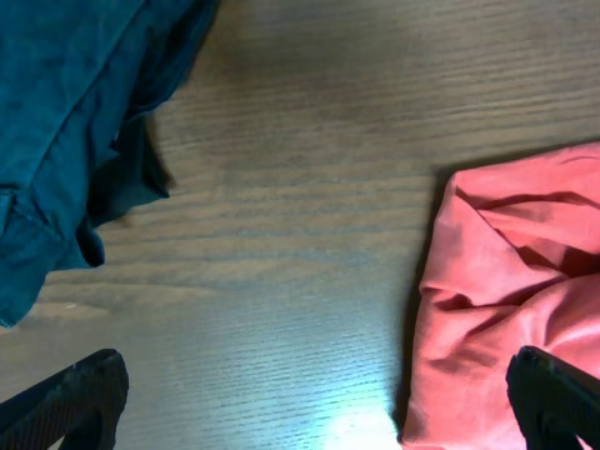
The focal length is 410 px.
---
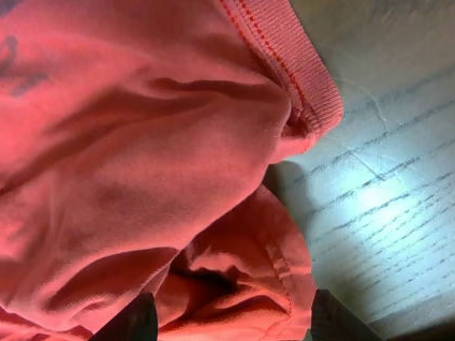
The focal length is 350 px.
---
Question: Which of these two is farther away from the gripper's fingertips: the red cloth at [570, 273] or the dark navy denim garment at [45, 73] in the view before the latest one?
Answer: the red cloth

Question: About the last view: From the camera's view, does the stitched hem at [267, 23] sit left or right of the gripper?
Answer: right

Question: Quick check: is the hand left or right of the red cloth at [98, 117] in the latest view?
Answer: right

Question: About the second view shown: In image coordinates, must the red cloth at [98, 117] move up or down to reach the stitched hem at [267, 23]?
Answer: up

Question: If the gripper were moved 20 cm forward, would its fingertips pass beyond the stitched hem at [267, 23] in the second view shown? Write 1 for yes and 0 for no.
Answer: 1

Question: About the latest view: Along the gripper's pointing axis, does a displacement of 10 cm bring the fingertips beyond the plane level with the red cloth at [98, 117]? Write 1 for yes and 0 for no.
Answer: 1

